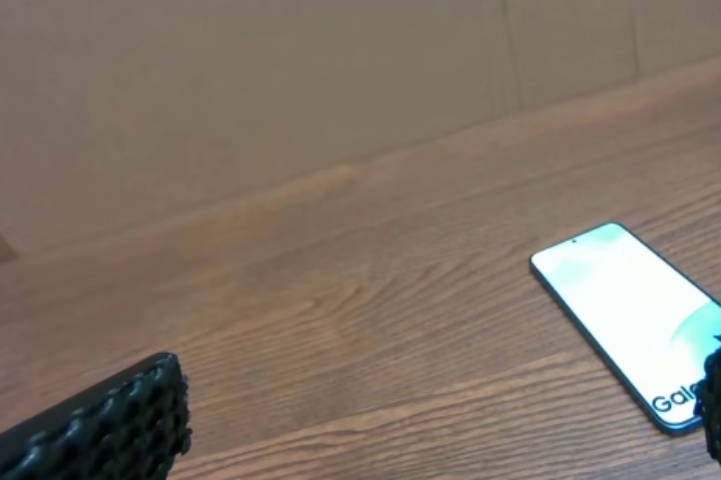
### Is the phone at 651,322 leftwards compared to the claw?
no

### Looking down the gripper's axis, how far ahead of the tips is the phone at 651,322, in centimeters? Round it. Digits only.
16

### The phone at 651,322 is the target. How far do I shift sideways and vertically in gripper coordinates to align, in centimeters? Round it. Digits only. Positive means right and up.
13, -12

